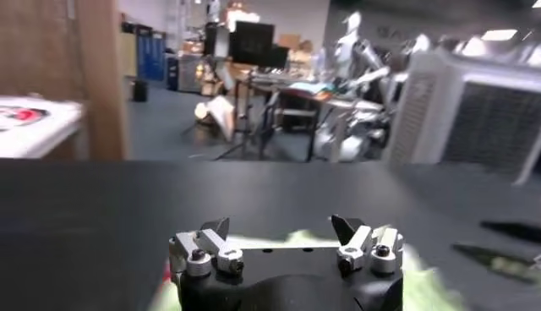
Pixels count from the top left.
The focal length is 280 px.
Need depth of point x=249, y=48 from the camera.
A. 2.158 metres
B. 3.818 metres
A. 2.158 metres
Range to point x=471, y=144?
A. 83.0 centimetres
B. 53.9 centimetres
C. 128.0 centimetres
C. 128.0 centimetres
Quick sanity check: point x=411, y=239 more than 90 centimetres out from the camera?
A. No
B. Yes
A. No
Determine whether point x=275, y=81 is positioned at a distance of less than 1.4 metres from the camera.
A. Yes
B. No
B. No
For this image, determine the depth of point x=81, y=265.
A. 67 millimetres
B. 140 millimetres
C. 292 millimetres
C. 292 millimetres
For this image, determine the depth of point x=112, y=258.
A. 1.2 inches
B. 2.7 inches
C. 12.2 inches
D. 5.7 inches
C. 12.2 inches
